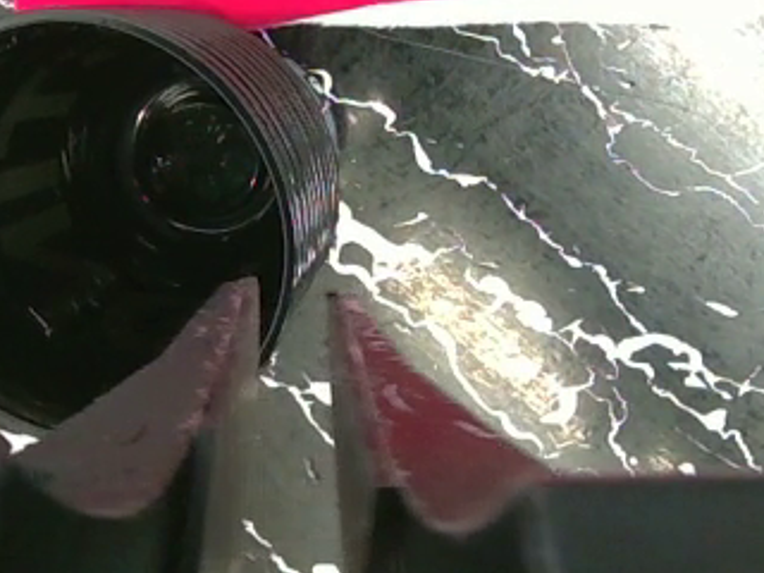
> Checking alignment with the open black ribbed cup at 89,208: does the arm go left or right? Tell me briefly.
The answer is left.
> What forward distance along the gripper's pointing direction separates the fingertips from the open black ribbed cup at 89,208 in centimeters? Tell me briefly.
Roughly 7 centimeters.
